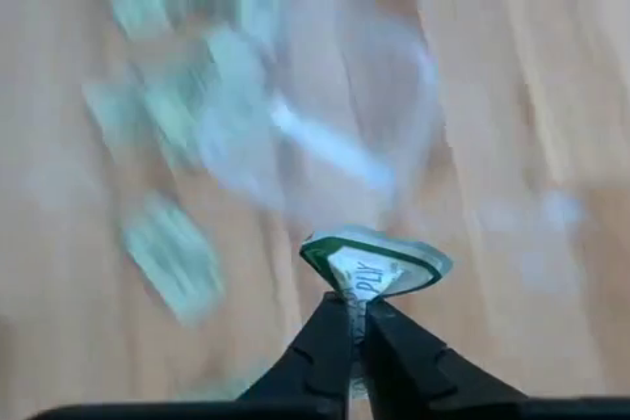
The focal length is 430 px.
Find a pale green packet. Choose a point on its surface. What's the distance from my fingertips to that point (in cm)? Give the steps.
Where the fingertips would meet: pixel (360, 309), depth ~ 10.9 cm
Pale green packet: pixel (171, 250), depth ~ 22.2 cm
Forward = object depth - fingertip depth = 22.2 - 10.9 = 11.3 cm
Right of the fingertips ~ -8.8 cm
Down from the fingertips ~ -1.2 cm
Total distance = sqrt(forward**2 + right**2 + down**2) = sqrt(11.3**2 + (-8.8)**2 + (-1.2)**2) = 14.4 cm
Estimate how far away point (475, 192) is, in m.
0.205
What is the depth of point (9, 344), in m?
0.230
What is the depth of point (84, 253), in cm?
23.0
